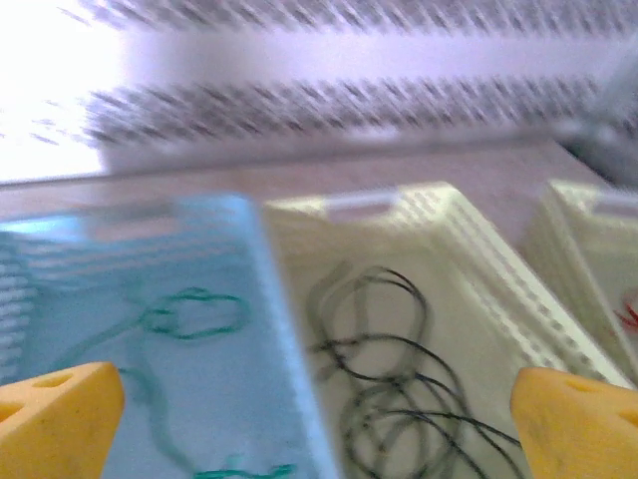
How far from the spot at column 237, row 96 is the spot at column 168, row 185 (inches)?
They're about 5.4 inches apart.
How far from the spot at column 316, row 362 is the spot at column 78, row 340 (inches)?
They're about 7.9 inches apart.
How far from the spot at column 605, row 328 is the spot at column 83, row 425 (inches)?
They're about 13.9 inches apart.
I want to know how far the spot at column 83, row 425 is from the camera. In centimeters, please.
Somewhere near 8.0 centimeters.
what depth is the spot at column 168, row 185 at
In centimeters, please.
Roughly 48.6 centimeters.
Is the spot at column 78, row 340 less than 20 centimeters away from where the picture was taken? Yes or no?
No.
